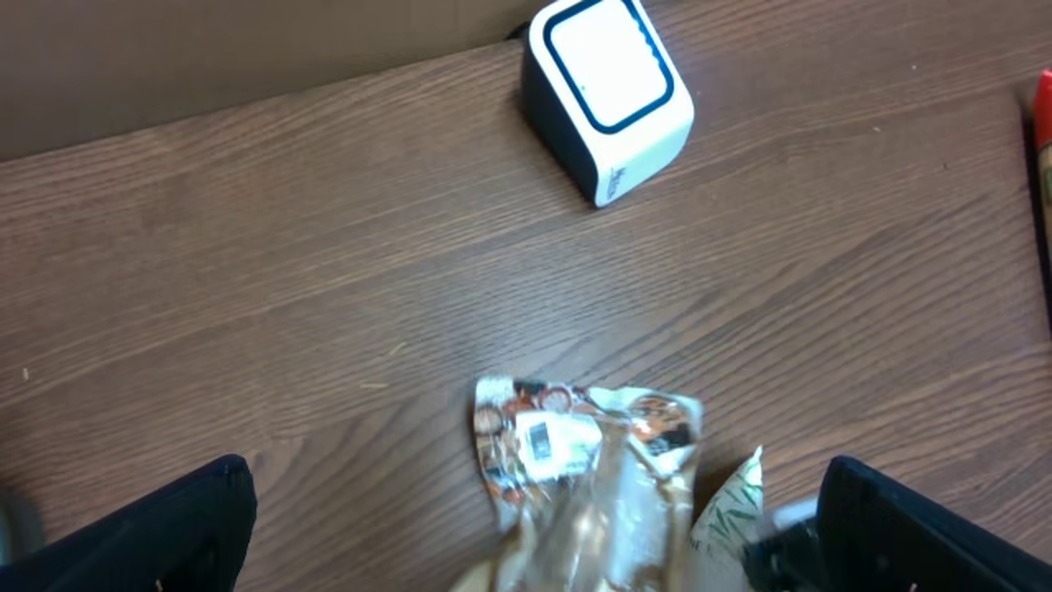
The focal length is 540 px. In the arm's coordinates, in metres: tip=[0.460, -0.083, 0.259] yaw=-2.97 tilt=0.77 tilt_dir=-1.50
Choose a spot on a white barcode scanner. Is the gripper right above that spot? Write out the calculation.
White barcode scanner: pixel (609, 106)
Going straight down, the gripper lands at: (485, 474)
Offset right in the image: about 0.073 m
Offset up in the image: about 0.231 m
Image right, in the arm's axes = (cos(yaw), sin(yaw)) = (cos(-2.97), sin(-2.97)) = (-0.985, -0.171)
Image up, in the arm's axes = (-sin(yaw), cos(yaw)) = (0.171, -0.985)
Move = offset right * image right + offset up * image up = 0.073 * (-0.985, -0.171) + 0.231 * (0.171, -0.985) = (-0.032, -0.240) m
Target = tip + move = (0.460, -0.083) + (-0.032, -0.240) = (0.428, -0.323) m
Distance to move = sqrt((-0.032)^2 + (-0.240)^2) = 0.242 m
Lined up (within 0.02 m)? 0.242 >= 0.02, so no
